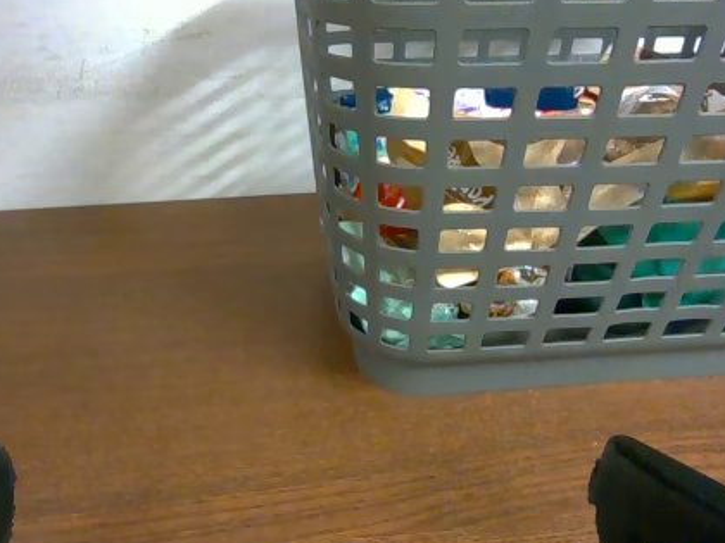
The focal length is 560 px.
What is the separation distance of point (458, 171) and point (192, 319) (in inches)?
9.78

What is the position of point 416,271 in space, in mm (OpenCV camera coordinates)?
(27, 0, 291)

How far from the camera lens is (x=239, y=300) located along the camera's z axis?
1.438 feet

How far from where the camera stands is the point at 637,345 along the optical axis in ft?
1.117

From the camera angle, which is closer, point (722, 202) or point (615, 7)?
point (615, 7)

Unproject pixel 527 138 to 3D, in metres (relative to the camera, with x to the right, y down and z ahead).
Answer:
(0.069, -0.056, 0.243)

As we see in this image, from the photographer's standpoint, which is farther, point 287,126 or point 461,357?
point 287,126

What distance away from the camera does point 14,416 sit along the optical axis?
0.324 metres

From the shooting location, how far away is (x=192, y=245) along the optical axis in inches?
20.19

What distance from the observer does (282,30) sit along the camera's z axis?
52.5 cm

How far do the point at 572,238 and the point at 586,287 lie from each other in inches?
1.41

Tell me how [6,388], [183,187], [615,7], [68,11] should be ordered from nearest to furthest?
[615,7], [6,388], [68,11], [183,187]

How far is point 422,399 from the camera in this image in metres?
0.351

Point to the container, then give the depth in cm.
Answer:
(579,188), 26.2 cm

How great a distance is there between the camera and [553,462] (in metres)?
0.311

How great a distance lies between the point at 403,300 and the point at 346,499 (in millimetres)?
107

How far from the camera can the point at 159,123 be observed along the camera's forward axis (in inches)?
21.77

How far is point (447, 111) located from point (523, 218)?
0.070m
